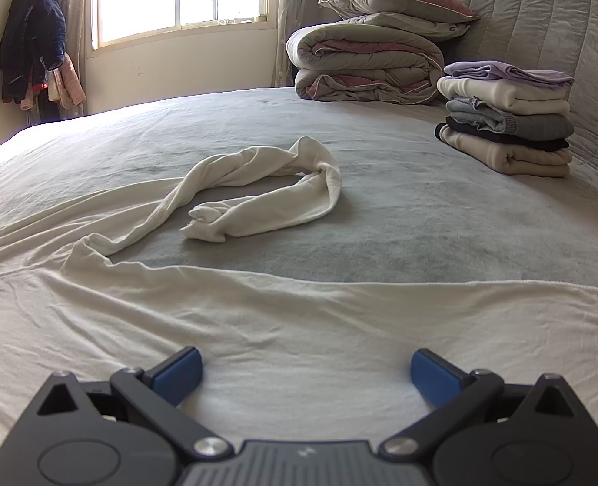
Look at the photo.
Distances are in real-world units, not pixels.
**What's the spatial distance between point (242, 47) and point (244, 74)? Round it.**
approx. 23 centimeters

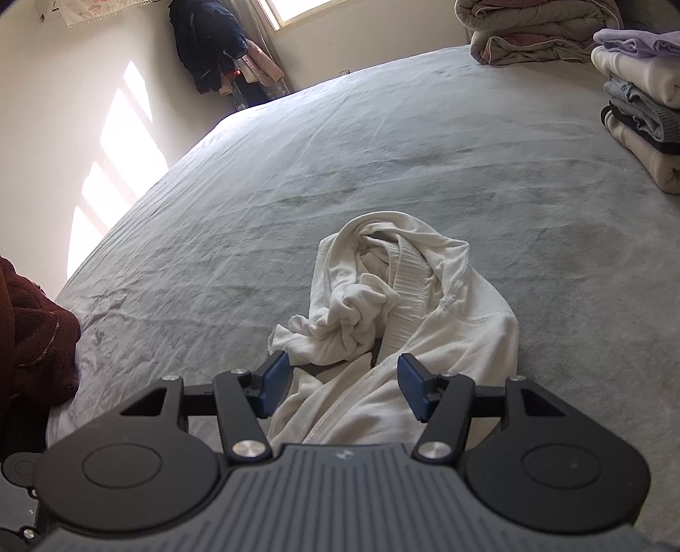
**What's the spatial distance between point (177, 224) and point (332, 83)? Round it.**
approx. 97 centimeters

